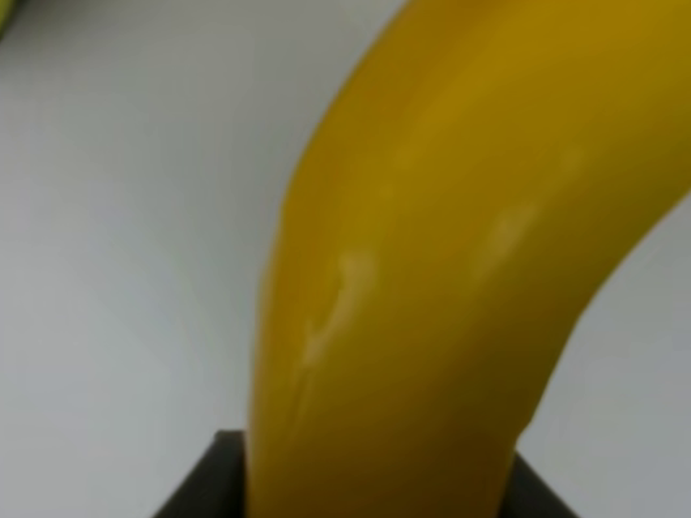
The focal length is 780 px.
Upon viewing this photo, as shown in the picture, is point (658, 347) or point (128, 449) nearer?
point (128, 449)

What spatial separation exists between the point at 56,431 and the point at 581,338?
126 mm

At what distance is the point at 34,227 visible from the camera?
0.167m

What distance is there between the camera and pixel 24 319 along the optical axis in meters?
0.175

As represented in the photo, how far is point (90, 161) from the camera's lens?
16.3 cm

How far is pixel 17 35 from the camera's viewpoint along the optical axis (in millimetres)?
153

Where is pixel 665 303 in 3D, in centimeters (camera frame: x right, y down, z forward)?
(7.4, 1.0, 18.4)

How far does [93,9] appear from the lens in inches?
5.97

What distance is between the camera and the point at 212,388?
18.5cm

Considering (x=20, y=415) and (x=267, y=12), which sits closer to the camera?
(x=267, y=12)

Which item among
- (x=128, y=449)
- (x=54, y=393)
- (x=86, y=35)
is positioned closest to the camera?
(x=128, y=449)

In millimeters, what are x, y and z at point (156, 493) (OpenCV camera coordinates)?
(-47, 58, 195)

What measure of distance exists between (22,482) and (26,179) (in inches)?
3.03

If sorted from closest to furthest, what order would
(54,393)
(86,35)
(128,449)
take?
(128,449), (86,35), (54,393)

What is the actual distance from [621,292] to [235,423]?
95 millimetres

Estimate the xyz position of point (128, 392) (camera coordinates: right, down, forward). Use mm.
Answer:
(-51, 31, 184)

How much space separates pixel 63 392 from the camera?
183 mm

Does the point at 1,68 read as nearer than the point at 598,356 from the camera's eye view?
Yes

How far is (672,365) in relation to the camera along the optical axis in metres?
0.190

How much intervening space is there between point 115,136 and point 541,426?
121 millimetres

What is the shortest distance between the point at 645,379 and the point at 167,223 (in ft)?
0.389

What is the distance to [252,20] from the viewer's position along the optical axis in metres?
0.154
